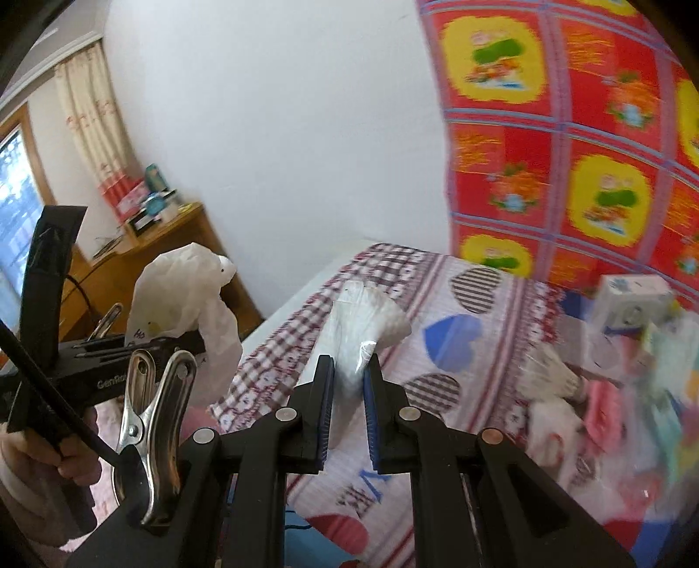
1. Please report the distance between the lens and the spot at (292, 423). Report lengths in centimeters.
About 7.3 centimeters.
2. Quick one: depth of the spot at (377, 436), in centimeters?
About 7.1 centimeters from the camera.
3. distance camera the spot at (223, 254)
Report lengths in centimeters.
It's about 114.3 centimeters away.
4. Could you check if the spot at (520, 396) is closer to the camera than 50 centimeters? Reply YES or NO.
YES
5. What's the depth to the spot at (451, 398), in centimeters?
I'd say 24.6 centimeters.
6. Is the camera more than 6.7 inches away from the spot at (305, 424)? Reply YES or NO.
NO
